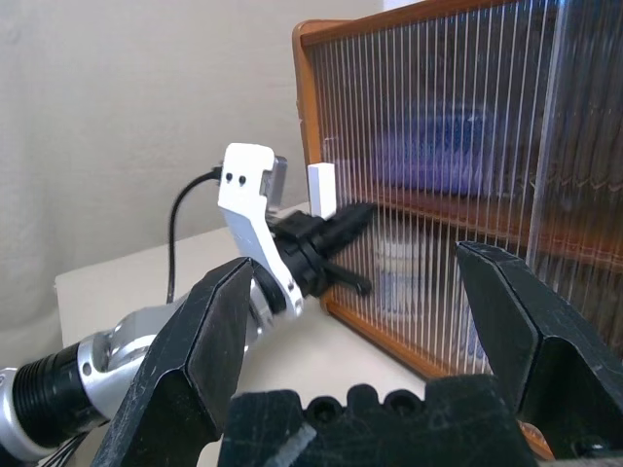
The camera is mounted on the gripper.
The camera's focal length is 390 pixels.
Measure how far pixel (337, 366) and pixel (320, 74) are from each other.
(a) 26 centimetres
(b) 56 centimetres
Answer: a
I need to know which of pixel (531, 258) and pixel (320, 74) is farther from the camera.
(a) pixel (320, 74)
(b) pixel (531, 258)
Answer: a
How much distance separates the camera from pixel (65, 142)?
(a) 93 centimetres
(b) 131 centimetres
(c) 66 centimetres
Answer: c
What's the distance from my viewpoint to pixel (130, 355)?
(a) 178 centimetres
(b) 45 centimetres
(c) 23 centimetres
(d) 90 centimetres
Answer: c
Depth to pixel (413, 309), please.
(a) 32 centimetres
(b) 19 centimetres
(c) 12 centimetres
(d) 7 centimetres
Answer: a
